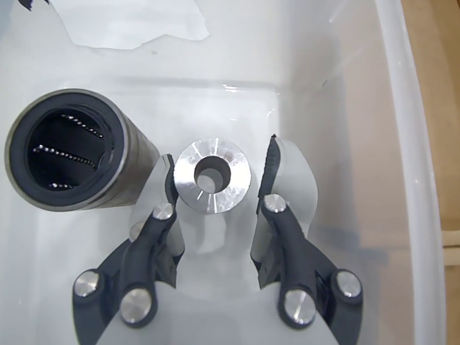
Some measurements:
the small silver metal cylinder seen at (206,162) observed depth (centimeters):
11
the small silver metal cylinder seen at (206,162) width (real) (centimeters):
4
